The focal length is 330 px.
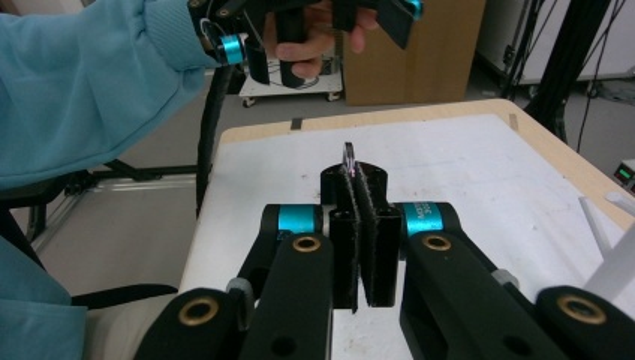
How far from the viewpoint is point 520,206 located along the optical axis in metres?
0.414

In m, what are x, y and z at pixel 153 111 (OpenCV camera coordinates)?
(-0.160, -0.068, 0.319)

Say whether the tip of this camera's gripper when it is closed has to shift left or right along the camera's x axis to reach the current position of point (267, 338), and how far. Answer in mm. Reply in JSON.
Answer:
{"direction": "left", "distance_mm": 16}

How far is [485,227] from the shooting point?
1.286 feet

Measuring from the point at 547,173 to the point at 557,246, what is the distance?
143 millimetres

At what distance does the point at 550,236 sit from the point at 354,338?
26.0cm

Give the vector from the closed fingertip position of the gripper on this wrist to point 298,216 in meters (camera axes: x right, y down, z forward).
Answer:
(-0.014, 0.002, -0.021)

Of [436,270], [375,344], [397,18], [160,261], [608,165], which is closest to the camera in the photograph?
[436,270]

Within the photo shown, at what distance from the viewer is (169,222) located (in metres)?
1.454

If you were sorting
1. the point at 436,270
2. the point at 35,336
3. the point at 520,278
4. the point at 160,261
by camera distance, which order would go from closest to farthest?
1. the point at 436,270
2. the point at 520,278
3. the point at 35,336
4. the point at 160,261

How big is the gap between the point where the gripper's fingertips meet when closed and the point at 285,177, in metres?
0.395

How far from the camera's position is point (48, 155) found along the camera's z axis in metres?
0.315

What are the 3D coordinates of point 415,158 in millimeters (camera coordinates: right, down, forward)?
(157, -36, 514)

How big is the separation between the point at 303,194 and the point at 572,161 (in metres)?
0.426

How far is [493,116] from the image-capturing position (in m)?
0.597

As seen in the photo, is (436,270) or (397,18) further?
(397,18)

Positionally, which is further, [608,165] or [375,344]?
[608,165]

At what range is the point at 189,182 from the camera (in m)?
1.673

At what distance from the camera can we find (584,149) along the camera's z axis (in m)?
1.629

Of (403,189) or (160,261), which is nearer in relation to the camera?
(403,189)

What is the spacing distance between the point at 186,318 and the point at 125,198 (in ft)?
5.989

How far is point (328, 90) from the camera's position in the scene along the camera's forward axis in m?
2.157

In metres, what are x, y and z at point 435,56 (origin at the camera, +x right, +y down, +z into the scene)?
(0.721, -0.755, 1.965)

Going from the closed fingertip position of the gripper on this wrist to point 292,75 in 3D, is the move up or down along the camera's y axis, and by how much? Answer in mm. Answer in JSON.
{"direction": "up", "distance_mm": 105}

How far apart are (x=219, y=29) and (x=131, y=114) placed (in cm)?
16.4

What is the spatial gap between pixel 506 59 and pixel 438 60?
0.547 m

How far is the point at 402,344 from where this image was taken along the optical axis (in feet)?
0.960
